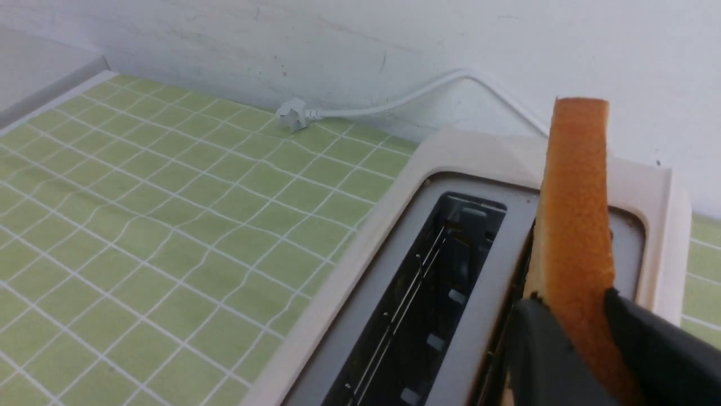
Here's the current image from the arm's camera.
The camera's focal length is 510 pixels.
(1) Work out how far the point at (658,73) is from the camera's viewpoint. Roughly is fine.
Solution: roughly 15 inches
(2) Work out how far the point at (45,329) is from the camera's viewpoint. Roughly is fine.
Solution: roughly 17 inches
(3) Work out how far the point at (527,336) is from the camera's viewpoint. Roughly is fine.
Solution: roughly 4 inches
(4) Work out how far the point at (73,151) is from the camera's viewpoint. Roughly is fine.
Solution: roughly 25 inches
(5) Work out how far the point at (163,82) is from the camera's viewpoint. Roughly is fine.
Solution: roughly 30 inches
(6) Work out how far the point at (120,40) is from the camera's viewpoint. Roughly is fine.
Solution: roughly 30 inches
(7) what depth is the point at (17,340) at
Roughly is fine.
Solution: roughly 16 inches
